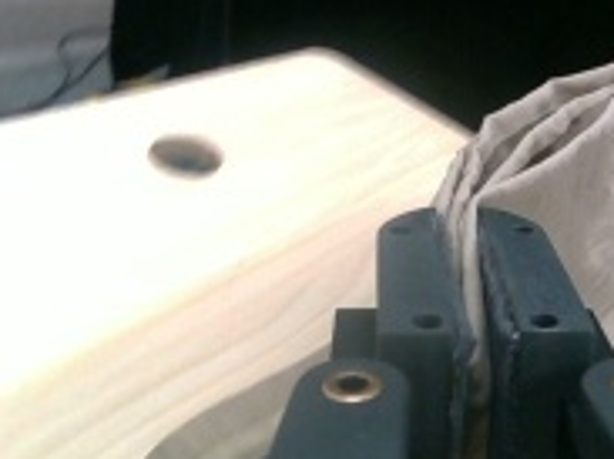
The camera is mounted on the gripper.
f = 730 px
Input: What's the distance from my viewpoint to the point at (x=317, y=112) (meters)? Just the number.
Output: 0.616
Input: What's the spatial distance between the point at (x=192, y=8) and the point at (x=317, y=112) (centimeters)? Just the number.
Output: 113.4
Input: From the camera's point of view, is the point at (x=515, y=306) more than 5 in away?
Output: No.
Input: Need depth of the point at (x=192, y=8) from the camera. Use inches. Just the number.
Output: 64.9
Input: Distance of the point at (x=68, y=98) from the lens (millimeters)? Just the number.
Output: 1824
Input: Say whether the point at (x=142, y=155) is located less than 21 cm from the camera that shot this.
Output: No.
